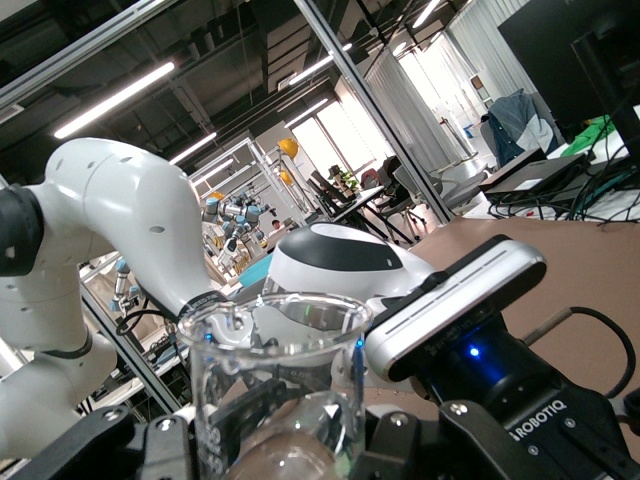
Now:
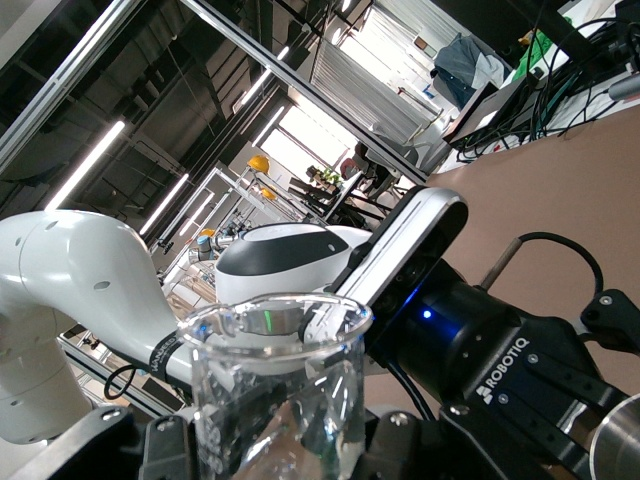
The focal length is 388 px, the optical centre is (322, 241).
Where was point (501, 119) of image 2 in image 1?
[543, 189]
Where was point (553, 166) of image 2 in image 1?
[584, 252]
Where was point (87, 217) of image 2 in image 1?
[157, 161]
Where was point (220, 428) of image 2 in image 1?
on the gripper
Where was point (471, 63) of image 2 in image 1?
[523, 120]
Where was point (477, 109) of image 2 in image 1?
[521, 170]
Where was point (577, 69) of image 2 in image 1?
[632, 168]
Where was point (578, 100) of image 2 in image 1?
[624, 197]
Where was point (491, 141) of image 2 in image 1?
[527, 206]
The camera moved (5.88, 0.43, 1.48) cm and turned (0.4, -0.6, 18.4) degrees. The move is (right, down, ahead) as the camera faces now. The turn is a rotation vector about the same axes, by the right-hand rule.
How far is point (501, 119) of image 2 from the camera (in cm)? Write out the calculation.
Match in image 1: (543, 189)
Lens distortion: small
With the camera's turn undone = (543, 189) rotated by (-0.4, 0.6, -18.4) degrees = (521, 123)
Parallax in x = 521 - 501 = 20 px
Pixels from centre = 521 - 322 = 199 px
Depth = (focal length × move right - pixels from centre × move ahead) / parallax = (388 × 5.88 - 199 × 1.48) / 20 = (2281.44 - 294.52) / 20 = 1986.92 / 20 = 99.3 cm
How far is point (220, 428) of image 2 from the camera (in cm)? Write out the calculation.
Match in image 1: it moves with the camera, so can't triangulate
Depth ≈ 9.3 cm
